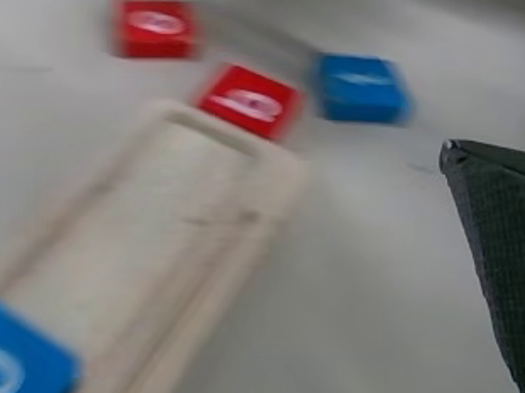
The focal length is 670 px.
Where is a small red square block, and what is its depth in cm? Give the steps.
Location: (246, 99)
Edge pixels: (213, 83), (291, 118)
Span in the image = sqrt((291 - 213)^2 + (118 - 83)^2) = 85 px
True span ≈ 3.1 cm
Distance from the camera = focal length * true span / span in the image = 670 * 3.1 / 85 = 24.4 cm
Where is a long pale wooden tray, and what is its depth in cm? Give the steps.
Location: (129, 273)
Edge pixels: (6, 265), (181, 378)
Span in the image = sqrt((181 - 6)^2 + (378 - 265)^2) = 208 px
True span ≈ 5.6 cm
Distance from the camera = focal length * true span / span in the image = 670 * 5.6 / 208 = 18.0 cm
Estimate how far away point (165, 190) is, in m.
0.207
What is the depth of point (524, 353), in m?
0.082
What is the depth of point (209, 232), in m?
0.195
